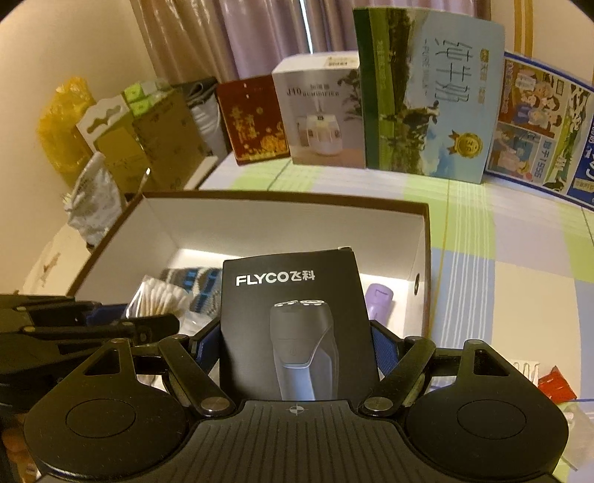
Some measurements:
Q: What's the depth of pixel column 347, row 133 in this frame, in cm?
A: about 39.8 cm
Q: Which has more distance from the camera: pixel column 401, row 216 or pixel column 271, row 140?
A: pixel column 271, row 140
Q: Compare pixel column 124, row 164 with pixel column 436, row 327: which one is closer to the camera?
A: pixel column 436, row 327
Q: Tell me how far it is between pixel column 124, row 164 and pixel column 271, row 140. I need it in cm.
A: about 73.2 cm
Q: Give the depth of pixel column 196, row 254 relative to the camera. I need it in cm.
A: about 38.1 cm
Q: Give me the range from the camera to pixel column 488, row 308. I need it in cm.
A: about 25.5 cm
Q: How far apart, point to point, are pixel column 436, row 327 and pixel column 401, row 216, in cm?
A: about 12.8 cm
